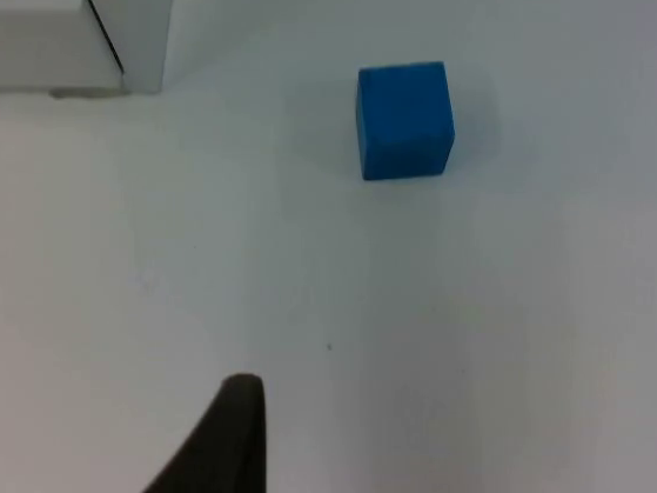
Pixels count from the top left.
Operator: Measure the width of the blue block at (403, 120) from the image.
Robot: Approximately 5.3 cm.
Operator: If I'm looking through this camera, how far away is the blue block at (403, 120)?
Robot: Maybe 39.7 cm.
